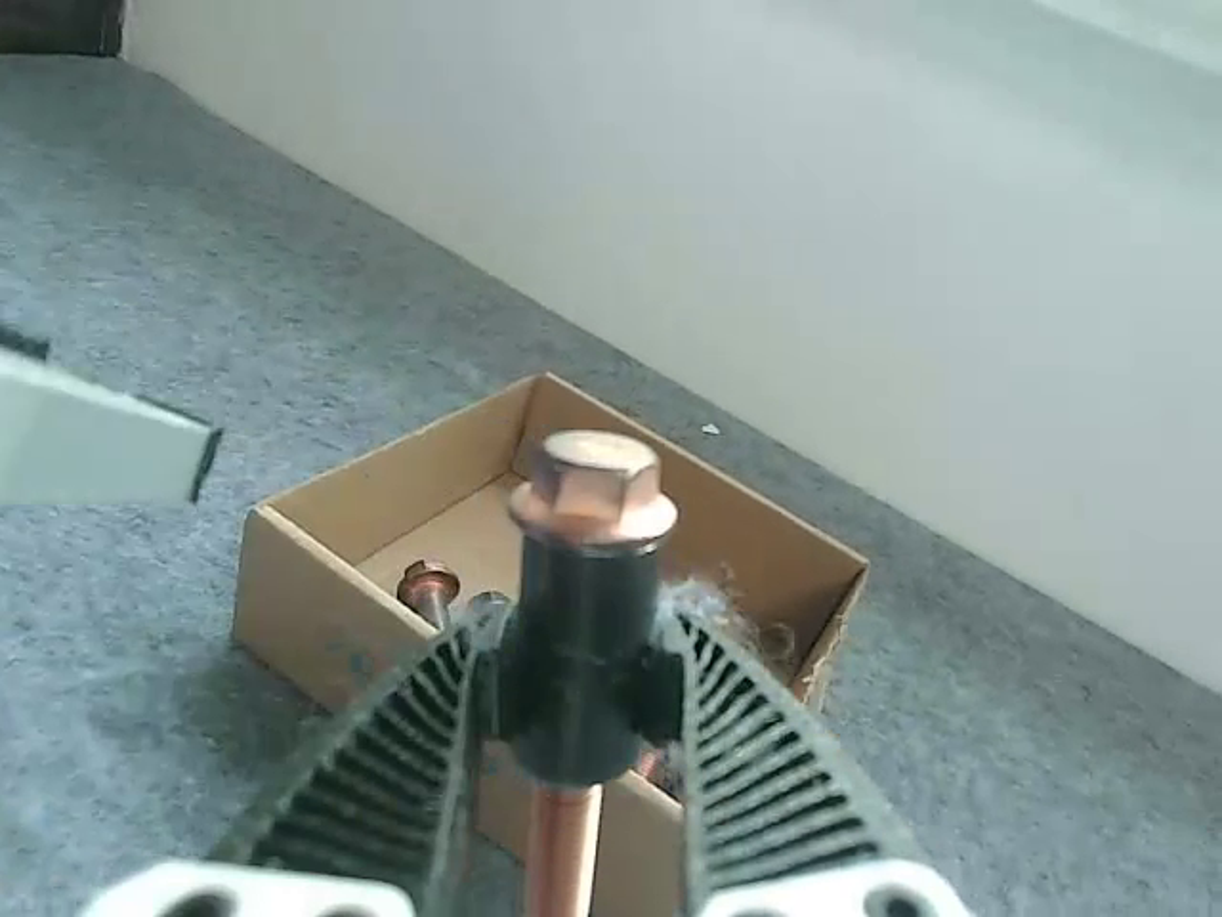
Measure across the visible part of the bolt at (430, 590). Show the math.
Real size ≈ 1.7 cm
Opposite edges: (404, 577), (452, 601)
Apparent size = √((452 − 404)² + (601 − 577)²) = 54 px
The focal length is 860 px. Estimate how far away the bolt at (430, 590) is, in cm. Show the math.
Depth = focal length × real size / apparent size = 860 × 1.7 / 54 = 27.1 cm
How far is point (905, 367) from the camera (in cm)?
44.4
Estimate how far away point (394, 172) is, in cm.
56.3
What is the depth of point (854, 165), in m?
0.424
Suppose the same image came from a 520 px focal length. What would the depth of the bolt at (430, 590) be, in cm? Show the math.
Depth = focal length × real size / apparent size = 520 × 1.7 / 54 = 16.4 cm
